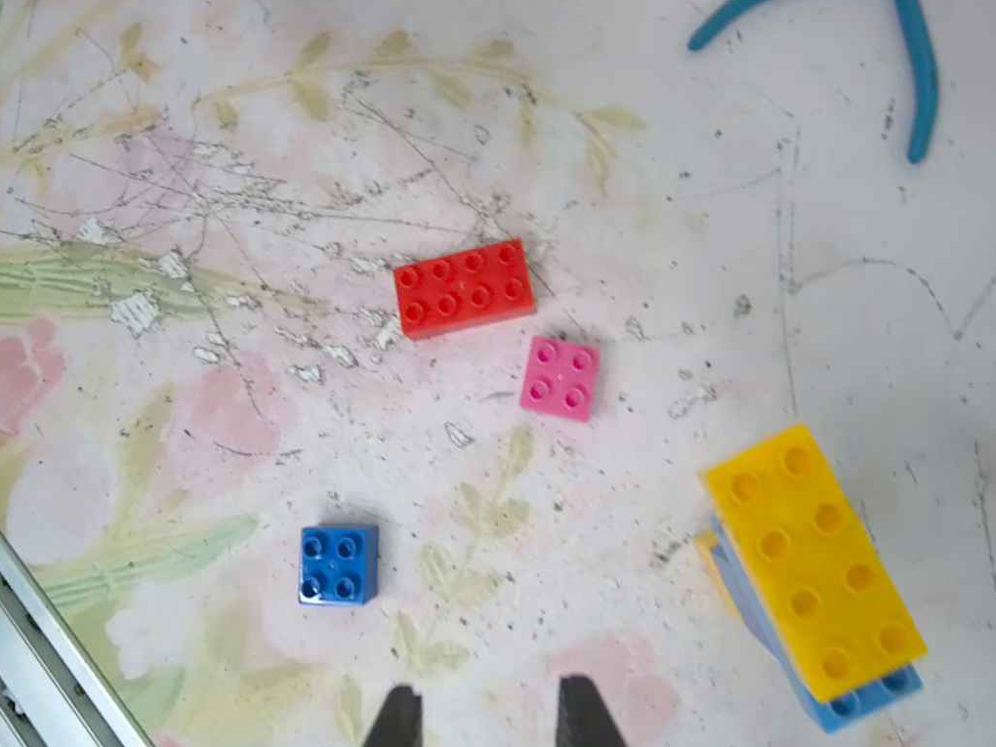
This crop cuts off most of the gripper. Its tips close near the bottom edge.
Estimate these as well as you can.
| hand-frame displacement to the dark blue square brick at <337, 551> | 6.7 cm left; 12.3 cm down; 16.4 cm forward |
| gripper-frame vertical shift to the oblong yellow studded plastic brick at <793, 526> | 3.7 cm down |
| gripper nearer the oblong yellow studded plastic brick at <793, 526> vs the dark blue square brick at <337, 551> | The oblong yellow studded plastic brick |
